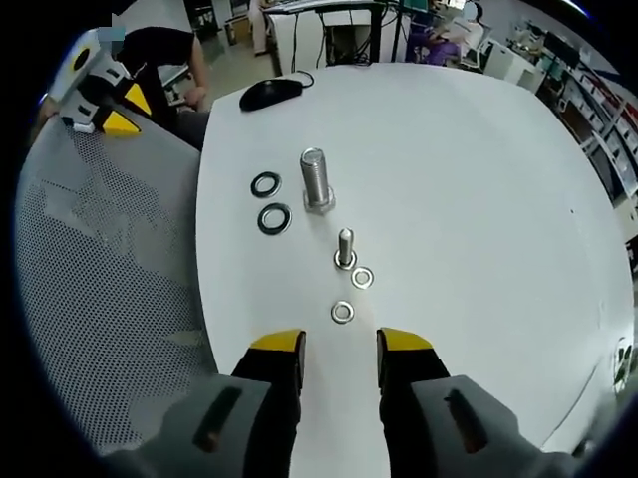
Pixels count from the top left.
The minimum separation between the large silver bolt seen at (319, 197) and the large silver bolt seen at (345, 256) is 3.8 cm.
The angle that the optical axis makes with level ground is 67 degrees.
